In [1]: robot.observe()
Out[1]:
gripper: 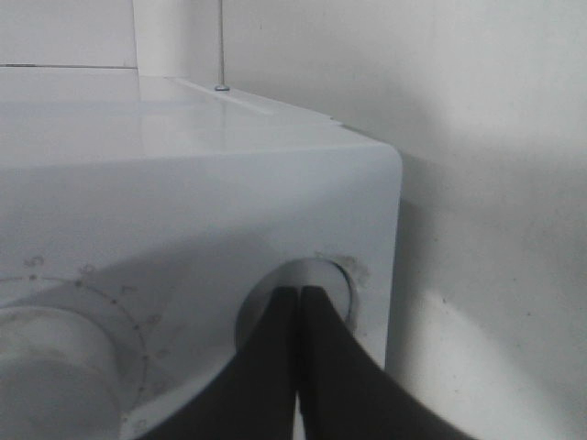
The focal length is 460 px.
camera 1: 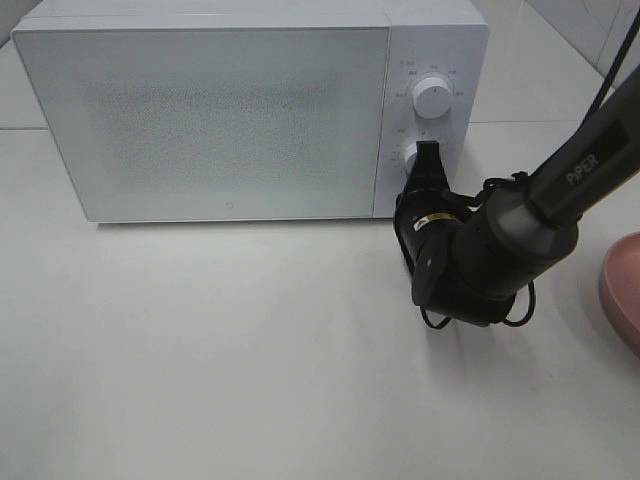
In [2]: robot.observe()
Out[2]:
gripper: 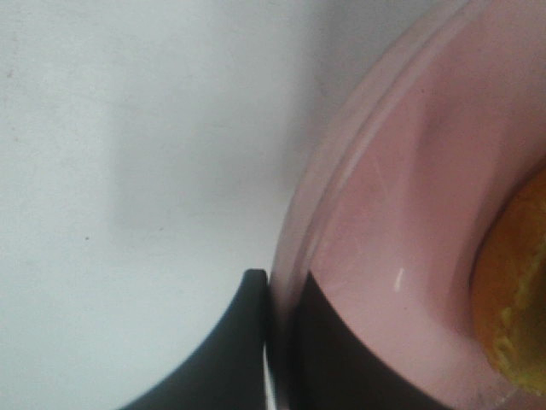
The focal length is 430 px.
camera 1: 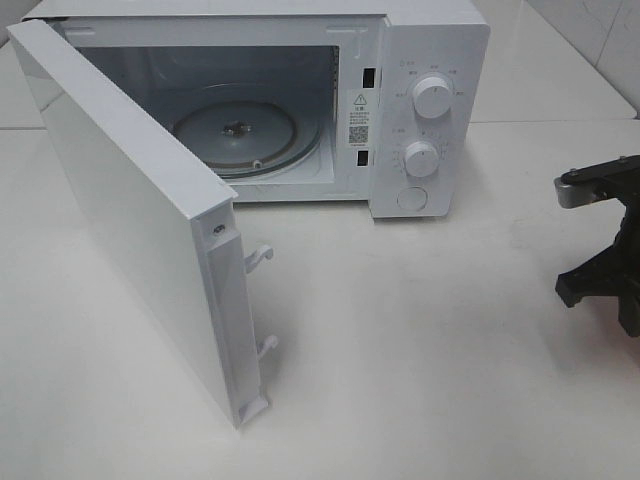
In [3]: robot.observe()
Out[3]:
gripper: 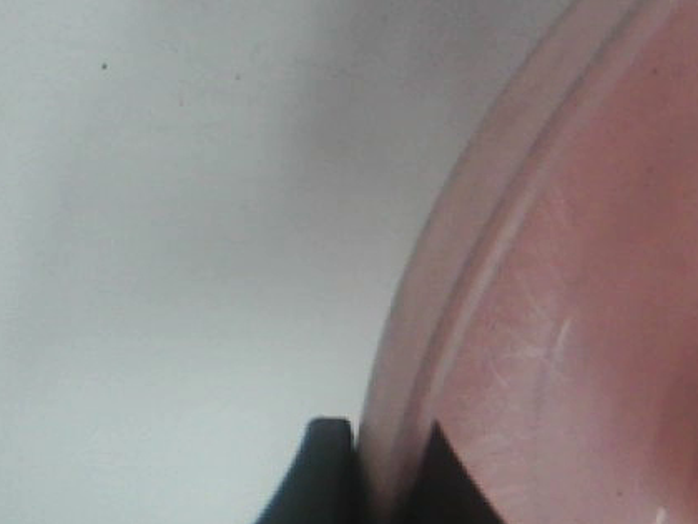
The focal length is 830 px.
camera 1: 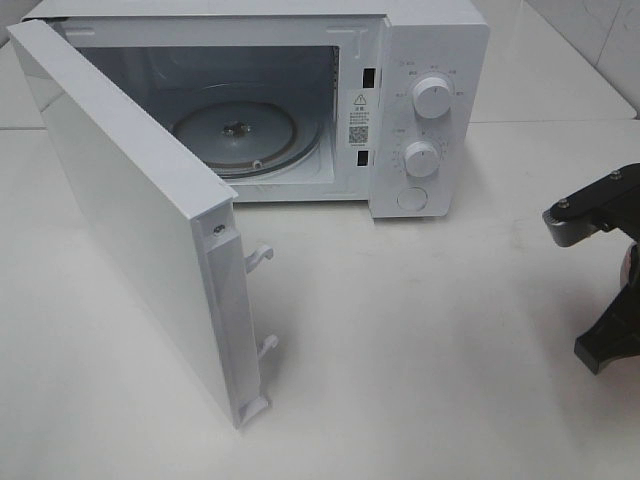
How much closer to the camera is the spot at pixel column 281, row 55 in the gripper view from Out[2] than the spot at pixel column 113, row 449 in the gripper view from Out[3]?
4.4cm

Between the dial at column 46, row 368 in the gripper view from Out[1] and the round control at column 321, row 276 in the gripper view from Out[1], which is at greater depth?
the round control

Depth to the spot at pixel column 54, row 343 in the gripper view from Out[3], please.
18.7cm

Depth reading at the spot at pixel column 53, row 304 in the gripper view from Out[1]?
9.3cm

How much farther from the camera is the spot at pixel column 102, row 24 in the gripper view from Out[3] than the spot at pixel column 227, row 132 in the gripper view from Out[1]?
4.3cm

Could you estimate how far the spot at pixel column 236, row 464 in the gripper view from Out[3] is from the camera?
21.0cm

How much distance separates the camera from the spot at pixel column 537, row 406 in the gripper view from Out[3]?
11.7cm

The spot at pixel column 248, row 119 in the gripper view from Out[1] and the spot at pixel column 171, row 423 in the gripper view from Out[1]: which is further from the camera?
the spot at pixel column 248, row 119 in the gripper view from Out[1]

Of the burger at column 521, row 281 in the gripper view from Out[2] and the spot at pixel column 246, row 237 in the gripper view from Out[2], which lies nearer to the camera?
the burger at column 521, row 281 in the gripper view from Out[2]

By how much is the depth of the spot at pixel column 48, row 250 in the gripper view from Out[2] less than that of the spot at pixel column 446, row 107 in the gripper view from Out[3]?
3.5cm

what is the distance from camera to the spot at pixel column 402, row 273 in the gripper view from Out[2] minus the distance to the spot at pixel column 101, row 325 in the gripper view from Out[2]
-4.5cm

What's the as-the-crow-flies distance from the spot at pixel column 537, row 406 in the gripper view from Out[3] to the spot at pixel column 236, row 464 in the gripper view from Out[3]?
11.2cm

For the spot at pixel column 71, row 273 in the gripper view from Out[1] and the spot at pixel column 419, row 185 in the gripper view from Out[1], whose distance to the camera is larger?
the spot at pixel column 419, row 185 in the gripper view from Out[1]

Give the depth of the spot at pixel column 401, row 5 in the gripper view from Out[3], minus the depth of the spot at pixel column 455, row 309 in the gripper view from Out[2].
4.1cm

